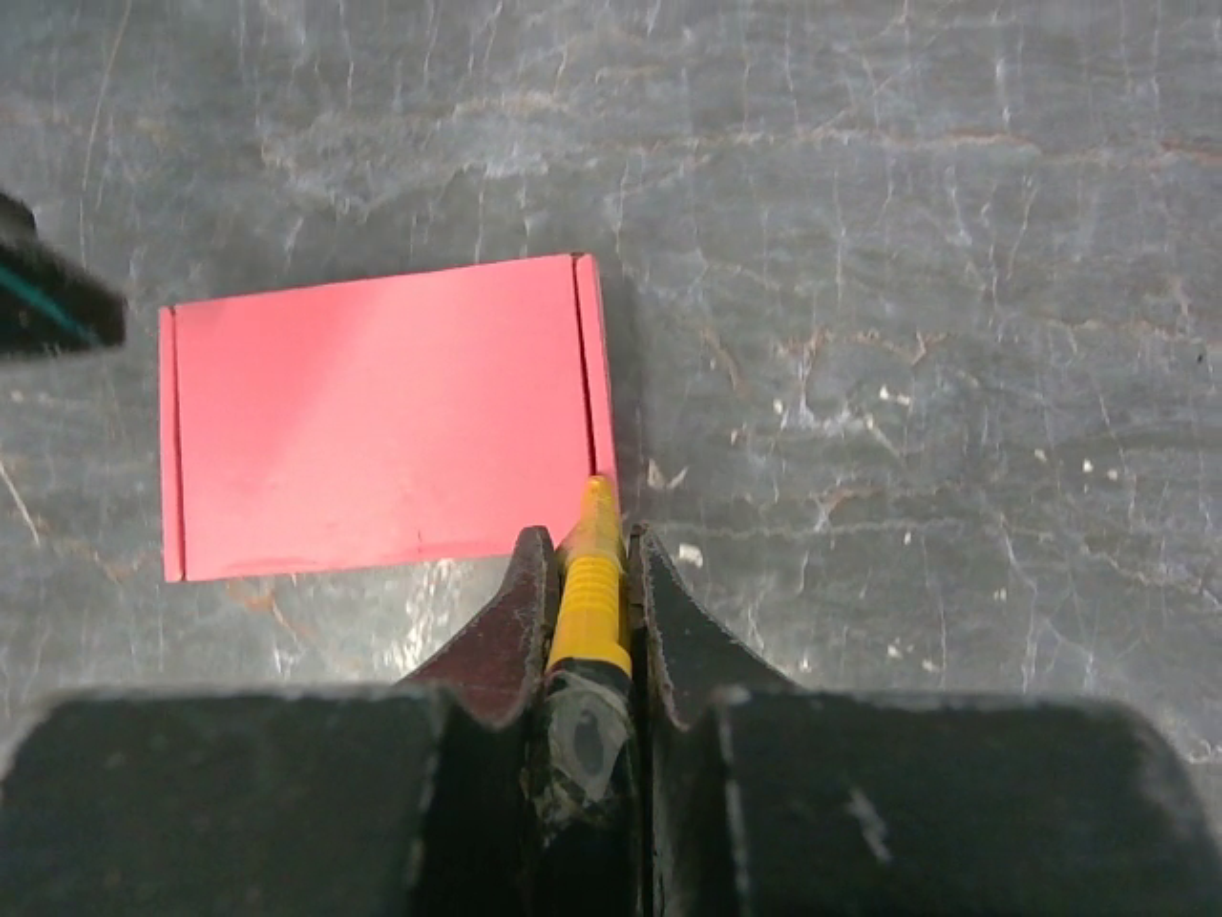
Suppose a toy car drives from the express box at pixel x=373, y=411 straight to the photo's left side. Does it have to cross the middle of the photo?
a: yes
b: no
b
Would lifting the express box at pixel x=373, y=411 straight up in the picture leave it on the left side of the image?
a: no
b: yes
b
